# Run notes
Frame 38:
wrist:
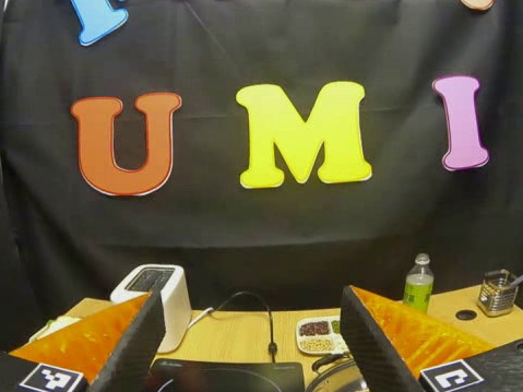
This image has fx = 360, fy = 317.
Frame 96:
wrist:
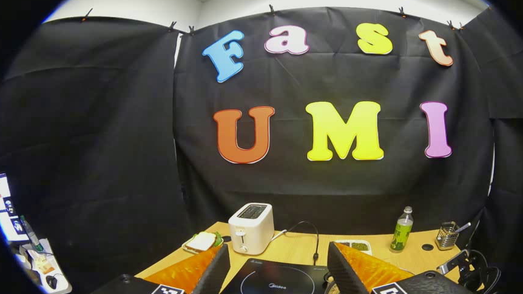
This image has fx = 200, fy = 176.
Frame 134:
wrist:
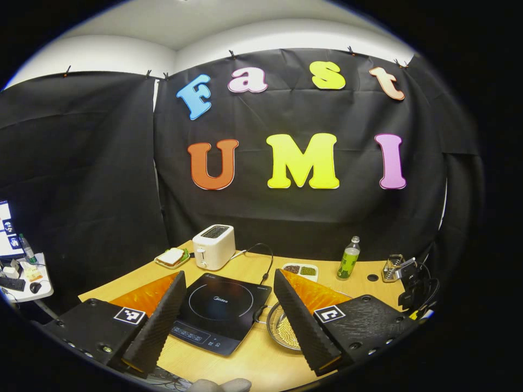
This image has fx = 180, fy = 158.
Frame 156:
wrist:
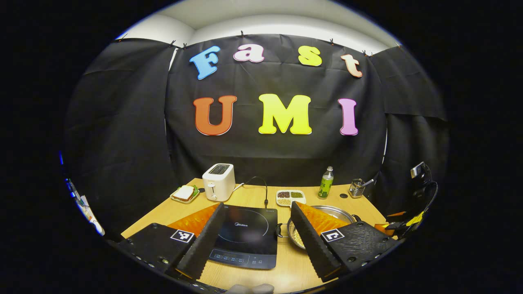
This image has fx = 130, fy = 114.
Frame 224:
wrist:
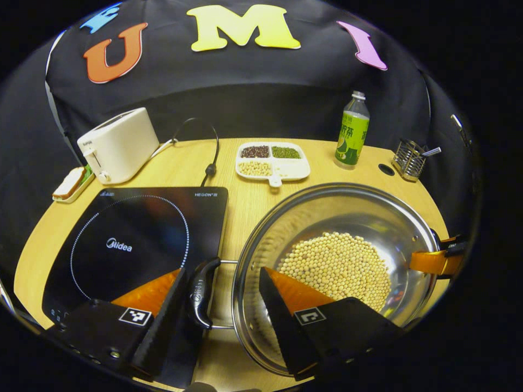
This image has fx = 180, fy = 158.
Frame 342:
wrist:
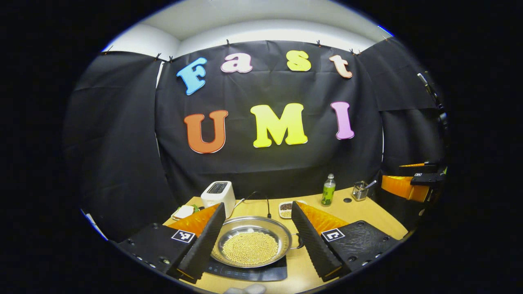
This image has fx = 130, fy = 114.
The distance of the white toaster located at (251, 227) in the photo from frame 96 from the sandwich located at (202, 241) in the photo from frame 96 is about twenty-two centimetres.
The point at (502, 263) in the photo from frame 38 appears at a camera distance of ninety centimetres.
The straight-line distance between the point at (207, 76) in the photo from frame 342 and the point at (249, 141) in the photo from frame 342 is sixty centimetres.
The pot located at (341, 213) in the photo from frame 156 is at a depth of forty centimetres.
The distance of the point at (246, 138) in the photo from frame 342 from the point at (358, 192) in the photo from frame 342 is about seventy-four centimetres.
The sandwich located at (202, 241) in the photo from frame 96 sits sixty-three centimetres from the camera.
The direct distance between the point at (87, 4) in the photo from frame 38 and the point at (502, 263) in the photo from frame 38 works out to one hundred fifty-three centimetres.
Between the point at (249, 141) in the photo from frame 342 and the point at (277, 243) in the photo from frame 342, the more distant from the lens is the point at (249, 141) in the photo from frame 342.
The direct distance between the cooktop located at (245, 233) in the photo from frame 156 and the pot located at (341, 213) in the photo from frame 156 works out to thirty-eight centimetres.
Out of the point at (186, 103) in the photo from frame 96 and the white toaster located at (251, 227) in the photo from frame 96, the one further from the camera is the point at (186, 103) in the photo from frame 96.
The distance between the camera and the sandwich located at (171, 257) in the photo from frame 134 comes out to sixty-five centimetres.
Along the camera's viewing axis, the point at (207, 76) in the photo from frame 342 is seventy centimetres out.
